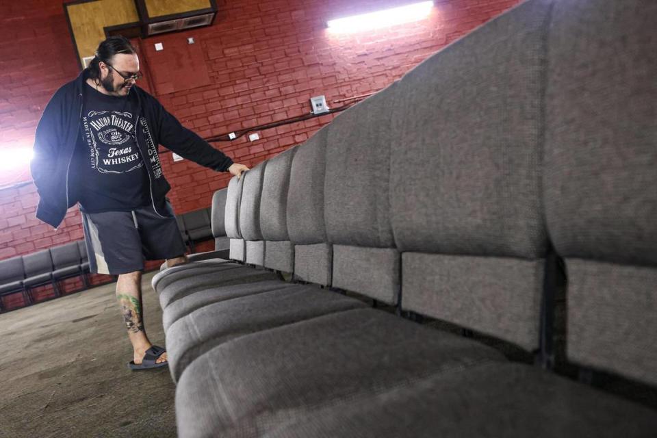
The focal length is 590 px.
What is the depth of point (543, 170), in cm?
153.7
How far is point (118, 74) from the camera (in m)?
3.230
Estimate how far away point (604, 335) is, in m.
1.429
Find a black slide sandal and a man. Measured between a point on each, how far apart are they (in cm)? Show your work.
Black slide sandal: at (150, 359), depth: about 316.4 cm
Man: at (116, 176), depth: about 328.8 cm
Offset in the image plane: about 100.9 cm
Depth offset = 328.8 - 316.4 = 12.4 cm
Straight-line distance = sqrt(offset in the image plane^2 + depth offset^2) = sqrt(100.9^2 + 12.4^2) = 101.7 cm
